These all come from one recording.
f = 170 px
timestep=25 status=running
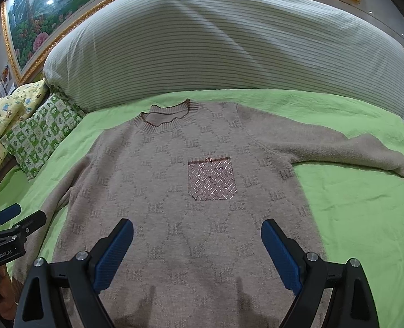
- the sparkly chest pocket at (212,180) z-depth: 27.4 centimetres
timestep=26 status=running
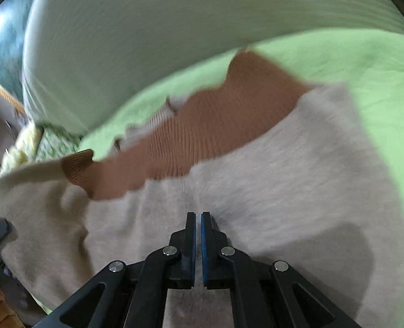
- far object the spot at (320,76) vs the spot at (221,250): The spot at (320,76)
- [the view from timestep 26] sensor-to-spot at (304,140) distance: 11.4 centimetres
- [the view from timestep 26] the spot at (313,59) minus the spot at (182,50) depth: -6.9 centimetres
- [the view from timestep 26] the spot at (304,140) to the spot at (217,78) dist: 14.8 centimetres
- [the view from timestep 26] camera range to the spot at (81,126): 40.5 centimetres
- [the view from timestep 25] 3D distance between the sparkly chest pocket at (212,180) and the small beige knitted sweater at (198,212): 5.7 centimetres
